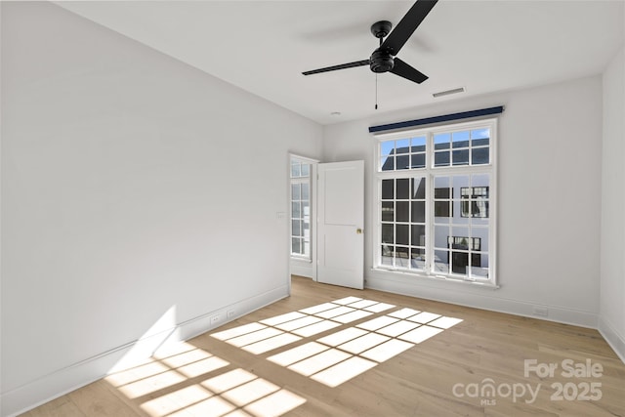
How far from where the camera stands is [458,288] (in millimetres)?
3947

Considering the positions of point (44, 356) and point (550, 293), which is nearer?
point (44, 356)

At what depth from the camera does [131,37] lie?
2.45 meters

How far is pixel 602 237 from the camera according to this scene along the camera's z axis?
3.12 meters

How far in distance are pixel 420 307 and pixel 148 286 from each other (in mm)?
3250

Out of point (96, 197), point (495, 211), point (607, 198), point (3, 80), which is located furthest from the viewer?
point (495, 211)

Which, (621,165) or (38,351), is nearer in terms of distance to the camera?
(38,351)

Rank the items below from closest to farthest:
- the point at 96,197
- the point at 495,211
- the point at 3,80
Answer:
the point at 3,80
the point at 96,197
the point at 495,211

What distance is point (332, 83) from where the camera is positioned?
11.0ft

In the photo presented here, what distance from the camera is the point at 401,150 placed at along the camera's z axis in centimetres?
452

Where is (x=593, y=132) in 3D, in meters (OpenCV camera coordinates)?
(3.11, -0.84, 3.17)

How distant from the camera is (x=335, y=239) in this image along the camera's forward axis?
4891 mm

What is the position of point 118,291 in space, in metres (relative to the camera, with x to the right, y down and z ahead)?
(-1.62, 0.69, 2.38)

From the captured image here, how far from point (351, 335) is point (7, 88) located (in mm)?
3375

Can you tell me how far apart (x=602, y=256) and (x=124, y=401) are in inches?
184

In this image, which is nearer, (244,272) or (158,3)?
(158,3)

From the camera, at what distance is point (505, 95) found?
3.61m

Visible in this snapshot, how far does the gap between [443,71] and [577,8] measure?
1128 mm

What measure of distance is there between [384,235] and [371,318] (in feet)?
5.18

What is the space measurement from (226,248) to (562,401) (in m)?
3.20

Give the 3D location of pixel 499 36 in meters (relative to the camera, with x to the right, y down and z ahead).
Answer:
(1.59, -1.46, 2.43)

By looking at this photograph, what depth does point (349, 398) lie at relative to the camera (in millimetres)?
2039

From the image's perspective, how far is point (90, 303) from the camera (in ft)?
7.27
